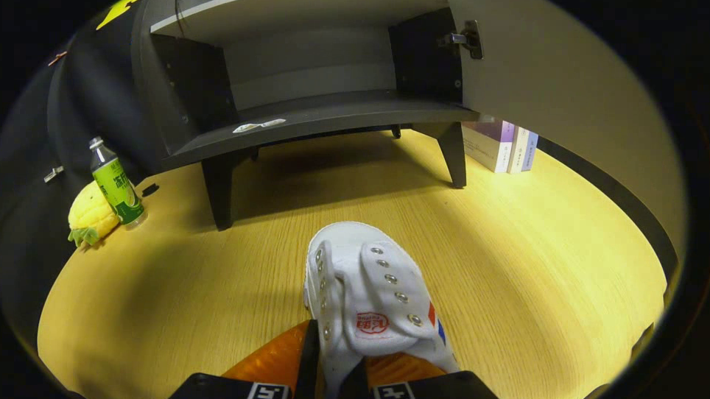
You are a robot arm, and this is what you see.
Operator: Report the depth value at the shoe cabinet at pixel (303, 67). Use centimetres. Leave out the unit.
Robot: 44.2
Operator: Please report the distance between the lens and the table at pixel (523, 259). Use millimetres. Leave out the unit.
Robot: 199
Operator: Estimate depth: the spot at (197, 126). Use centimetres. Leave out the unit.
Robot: 28.5
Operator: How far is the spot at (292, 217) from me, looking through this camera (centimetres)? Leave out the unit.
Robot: 29.3
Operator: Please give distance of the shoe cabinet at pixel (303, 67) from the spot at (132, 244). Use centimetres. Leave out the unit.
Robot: 51.7
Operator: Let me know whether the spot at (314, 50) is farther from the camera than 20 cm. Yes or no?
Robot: Yes.
